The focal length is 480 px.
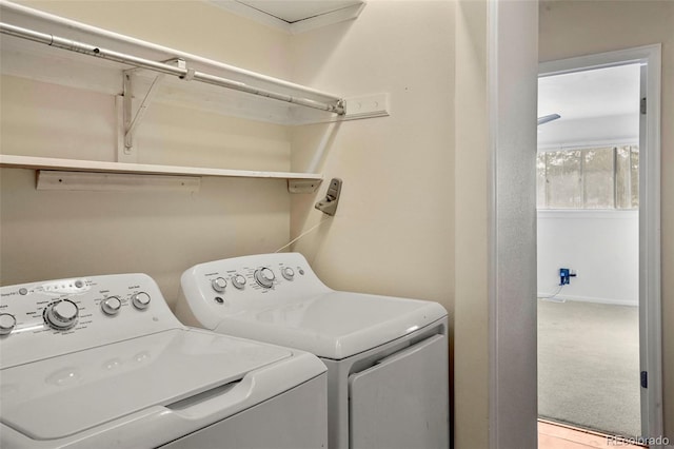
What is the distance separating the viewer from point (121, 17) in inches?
61.7

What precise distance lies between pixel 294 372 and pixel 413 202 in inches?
39.1

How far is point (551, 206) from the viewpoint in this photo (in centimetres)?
664

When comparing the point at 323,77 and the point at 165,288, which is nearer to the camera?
the point at 165,288

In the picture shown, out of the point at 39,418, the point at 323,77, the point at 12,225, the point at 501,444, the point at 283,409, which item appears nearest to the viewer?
the point at 39,418

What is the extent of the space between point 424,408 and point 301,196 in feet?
3.59

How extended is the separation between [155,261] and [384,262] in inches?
34.3

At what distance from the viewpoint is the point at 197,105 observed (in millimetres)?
1807

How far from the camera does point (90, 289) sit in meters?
1.29

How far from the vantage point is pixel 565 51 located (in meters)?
2.58

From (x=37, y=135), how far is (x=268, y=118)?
0.94 m

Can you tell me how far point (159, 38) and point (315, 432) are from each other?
1.41 metres

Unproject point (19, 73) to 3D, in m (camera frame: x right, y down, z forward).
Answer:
(-0.89, -0.42, 1.34)

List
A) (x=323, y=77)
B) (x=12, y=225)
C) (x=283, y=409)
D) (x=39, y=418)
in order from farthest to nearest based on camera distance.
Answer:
(x=323, y=77) > (x=12, y=225) > (x=283, y=409) > (x=39, y=418)

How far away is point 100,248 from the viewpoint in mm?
1536

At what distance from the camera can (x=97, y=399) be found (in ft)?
2.72

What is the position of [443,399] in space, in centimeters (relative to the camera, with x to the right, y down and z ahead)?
(36, 58, 159)

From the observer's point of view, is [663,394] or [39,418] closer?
[39,418]

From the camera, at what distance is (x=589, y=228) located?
6160 mm

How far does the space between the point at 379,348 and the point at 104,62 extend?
1147 mm

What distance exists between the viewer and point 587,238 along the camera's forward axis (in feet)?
20.2

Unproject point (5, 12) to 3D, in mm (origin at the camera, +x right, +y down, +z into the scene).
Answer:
(-756, -484, 1089)
